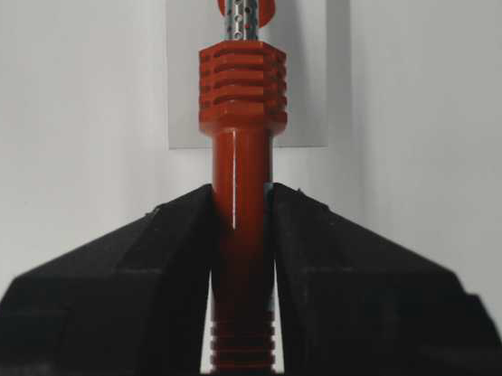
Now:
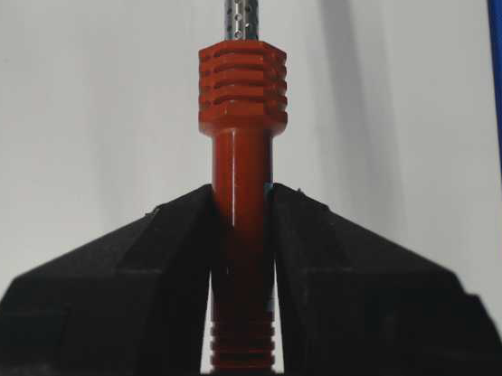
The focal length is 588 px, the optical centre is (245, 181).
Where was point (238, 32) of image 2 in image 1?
moved
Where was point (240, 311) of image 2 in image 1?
moved
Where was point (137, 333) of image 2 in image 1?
on the gripper
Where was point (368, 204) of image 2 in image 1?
out of view
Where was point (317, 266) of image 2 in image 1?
on the gripper
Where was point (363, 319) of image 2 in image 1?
on the gripper
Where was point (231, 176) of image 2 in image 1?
moved
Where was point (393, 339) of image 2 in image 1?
on the gripper
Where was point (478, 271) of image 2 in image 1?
out of view
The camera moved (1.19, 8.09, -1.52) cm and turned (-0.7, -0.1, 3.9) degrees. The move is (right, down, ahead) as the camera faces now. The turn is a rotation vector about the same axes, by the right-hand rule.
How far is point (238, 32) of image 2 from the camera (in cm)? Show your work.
Match in image 1: it moved, so can't triangulate
Estimated depth ≈ 15.6 cm
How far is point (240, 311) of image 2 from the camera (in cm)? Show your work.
Match in image 1: it moved, so can't triangulate
Estimated depth ≈ 14.5 cm
